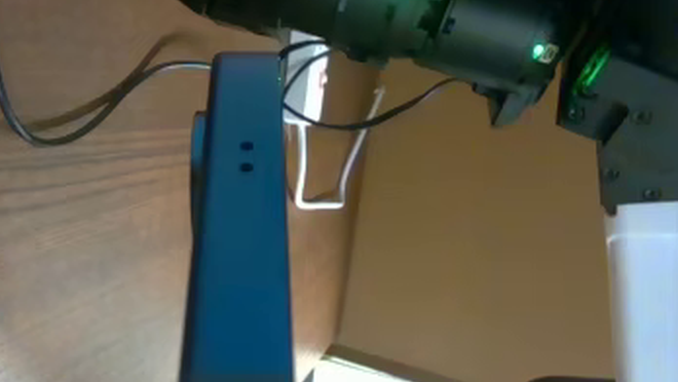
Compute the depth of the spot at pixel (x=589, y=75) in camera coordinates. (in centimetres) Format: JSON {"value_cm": 23.5}
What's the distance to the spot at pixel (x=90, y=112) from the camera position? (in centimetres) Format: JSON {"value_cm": 34.8}
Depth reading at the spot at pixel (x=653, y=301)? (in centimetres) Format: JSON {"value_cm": 28.7}
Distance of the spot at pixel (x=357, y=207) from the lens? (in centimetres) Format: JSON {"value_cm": 103.2}
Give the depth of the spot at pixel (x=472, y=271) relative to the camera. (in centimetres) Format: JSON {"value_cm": 99.3}
